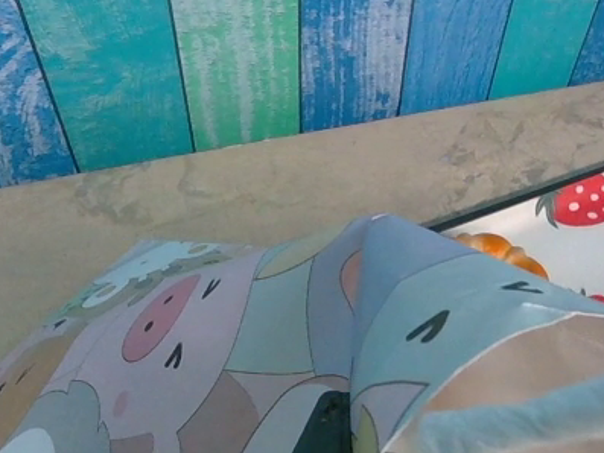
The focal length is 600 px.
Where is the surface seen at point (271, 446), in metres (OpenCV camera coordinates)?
(-0.006, 0.044, 0.119)

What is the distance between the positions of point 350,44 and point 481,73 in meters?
0.142

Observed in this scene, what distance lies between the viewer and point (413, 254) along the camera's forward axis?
0.128 m

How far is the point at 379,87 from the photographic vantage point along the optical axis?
0.524m

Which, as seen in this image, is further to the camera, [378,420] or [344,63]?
[344,63]

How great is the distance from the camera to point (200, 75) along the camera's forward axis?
1.538ft

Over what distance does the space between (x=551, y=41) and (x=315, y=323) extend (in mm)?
501

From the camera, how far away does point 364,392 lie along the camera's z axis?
89 millimetres

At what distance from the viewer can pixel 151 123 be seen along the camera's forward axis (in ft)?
1.603

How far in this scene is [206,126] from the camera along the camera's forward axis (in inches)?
19.87

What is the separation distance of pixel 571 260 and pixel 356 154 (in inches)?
7.49

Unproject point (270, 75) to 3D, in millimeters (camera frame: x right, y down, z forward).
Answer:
(-25, -124, 486)

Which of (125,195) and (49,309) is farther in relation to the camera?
(125,195)

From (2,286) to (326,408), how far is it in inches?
15.14

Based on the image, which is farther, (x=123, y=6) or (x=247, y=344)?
(x=123, y=6)

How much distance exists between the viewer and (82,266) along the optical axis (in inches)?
16.63

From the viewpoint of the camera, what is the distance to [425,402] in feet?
0.260

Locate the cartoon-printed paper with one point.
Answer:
(195,353)
